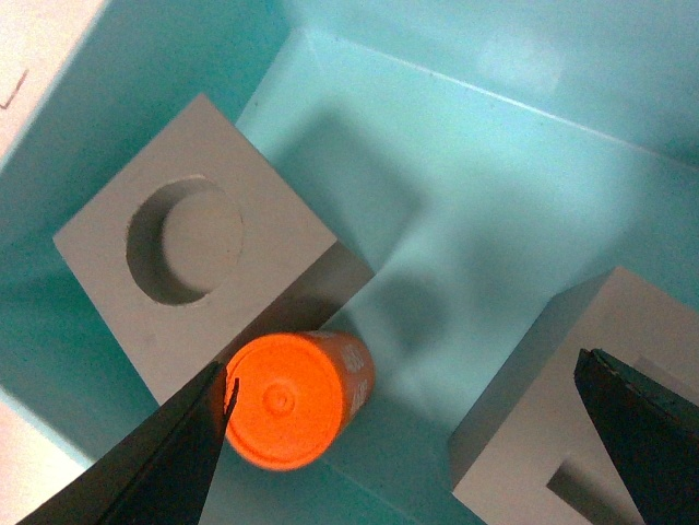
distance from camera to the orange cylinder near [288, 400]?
6 inches
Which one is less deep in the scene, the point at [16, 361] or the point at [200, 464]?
the point at [200, 464]
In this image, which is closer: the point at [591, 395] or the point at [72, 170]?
the point at [591, 395]
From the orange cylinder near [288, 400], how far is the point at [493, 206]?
6 inches
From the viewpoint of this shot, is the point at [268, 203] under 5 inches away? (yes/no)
no
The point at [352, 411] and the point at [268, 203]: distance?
3 inches
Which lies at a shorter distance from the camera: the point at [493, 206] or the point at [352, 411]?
the point at [352, 411]
